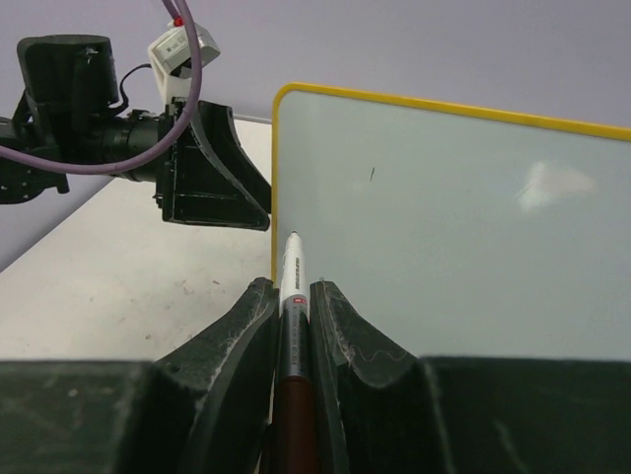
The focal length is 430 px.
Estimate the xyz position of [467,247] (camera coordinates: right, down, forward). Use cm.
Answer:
(10.0, 0.7, 28.4)

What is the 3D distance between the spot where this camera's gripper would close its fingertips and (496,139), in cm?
16.8

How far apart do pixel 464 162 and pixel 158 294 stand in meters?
0.464

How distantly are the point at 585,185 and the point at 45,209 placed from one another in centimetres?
82.2

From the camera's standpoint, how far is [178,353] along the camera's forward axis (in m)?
0.081

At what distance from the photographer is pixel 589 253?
23.9 centimetres

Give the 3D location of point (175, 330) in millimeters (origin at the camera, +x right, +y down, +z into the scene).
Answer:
(-178, 118, 537)

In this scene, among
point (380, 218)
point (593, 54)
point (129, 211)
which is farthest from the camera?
point (129, 211)

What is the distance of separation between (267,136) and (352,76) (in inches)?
8.25

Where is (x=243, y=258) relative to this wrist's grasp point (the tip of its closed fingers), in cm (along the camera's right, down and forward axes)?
(-9.5, 1.2, 45.3)

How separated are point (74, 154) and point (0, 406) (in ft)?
1.266

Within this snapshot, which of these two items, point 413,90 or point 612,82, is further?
point 413,90

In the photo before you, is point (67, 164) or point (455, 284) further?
point (67, 164)

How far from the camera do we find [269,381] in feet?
0.340

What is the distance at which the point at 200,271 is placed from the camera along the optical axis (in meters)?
0.603

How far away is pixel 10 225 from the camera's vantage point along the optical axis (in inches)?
28.03

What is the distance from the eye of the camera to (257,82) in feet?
2.661

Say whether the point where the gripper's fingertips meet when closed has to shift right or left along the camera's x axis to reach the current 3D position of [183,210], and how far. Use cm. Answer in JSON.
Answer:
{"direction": "left", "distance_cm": 10.1}

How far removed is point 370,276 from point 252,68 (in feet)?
1.926

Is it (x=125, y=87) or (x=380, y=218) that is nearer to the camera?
(x=380, y=218)

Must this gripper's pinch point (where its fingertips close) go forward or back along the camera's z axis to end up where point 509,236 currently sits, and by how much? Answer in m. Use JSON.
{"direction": "forward", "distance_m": 0.115}

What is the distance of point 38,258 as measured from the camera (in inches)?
27.84

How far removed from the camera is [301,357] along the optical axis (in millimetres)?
105

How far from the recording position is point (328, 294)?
0.121 metres

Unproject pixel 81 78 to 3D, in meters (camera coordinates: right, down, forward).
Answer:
(-0.188, -0.127, 0.335)

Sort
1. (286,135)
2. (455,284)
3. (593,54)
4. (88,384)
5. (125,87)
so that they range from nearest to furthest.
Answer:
(88,384), (455,284), (286,135), (593,54), (125,87)

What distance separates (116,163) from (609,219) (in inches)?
13.22
